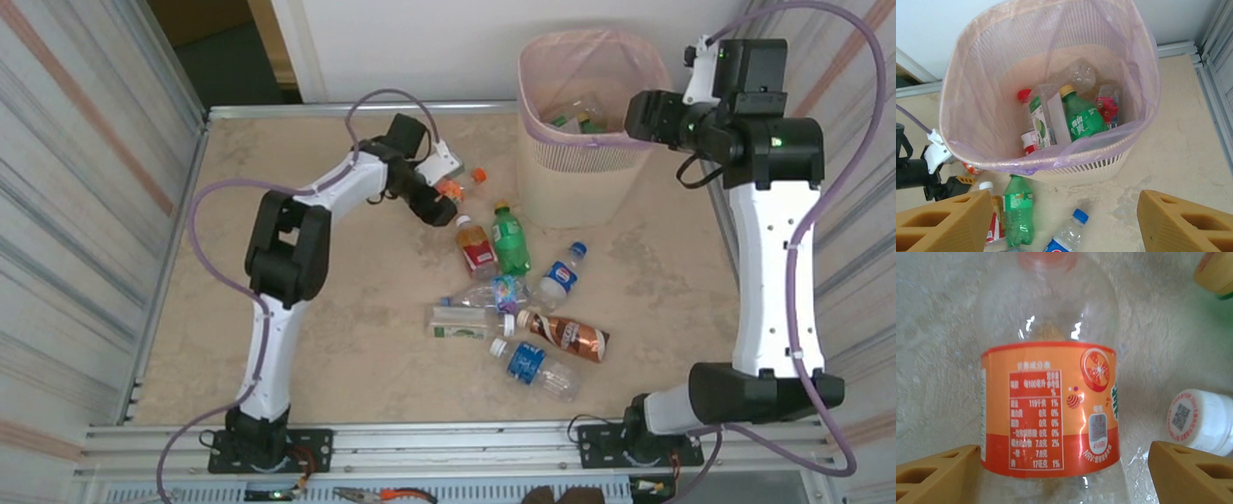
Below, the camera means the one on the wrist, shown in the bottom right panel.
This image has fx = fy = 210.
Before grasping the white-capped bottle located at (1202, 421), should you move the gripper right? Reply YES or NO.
YES.
